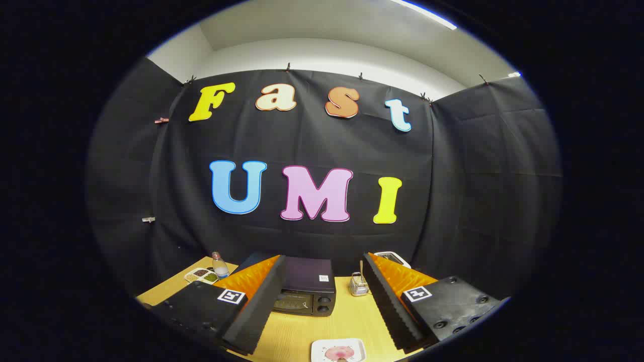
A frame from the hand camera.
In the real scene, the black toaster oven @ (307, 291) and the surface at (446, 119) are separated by 141.8 centimeters, point to point.
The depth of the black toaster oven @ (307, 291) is 37.3 centimeters.
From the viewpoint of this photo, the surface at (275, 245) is 79.5 centimeters away.
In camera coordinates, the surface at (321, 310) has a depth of 36.9 centimeters.
